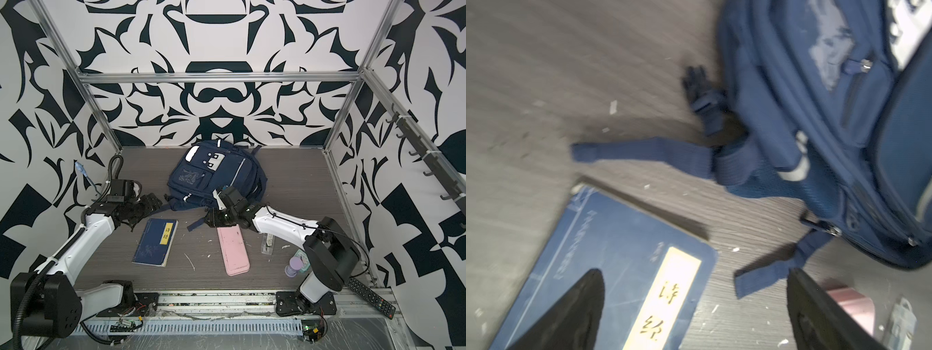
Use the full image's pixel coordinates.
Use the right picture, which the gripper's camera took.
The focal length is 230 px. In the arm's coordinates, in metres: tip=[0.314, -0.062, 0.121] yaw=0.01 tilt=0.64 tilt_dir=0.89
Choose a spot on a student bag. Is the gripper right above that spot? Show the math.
Student bag: pixel (889, 105)
Where the gripper would land: (637, 222)
Offset right in the picture ≈ 0.262 m
Offset up in the picture ≈ 0.099 m
Picture right, in the arm's axes = (cos(yaw), sin(yaw)) = (cos(0.01), sin(0.01)) = (1.000, 0.010)
Picture up, in the arm's axes = (-sin(yaw), cos(yaw)) = (-0.010, 1.000)
Move = offset right × picture right + offset up × picture up = 0.262 × (1.000, 0.010) + 0.099 × (-0.010, 1.000) = (0.261, 0.102) m
Target = tip + move = (0.314, -0.062) + (0.261, 0.102) = (0.575, 0.040) m
Length of the move = √(0.261² + 0.102²) = 0.280 m
Lined up (within 0.02 m)? 0.280 ≥ 0.02, so no
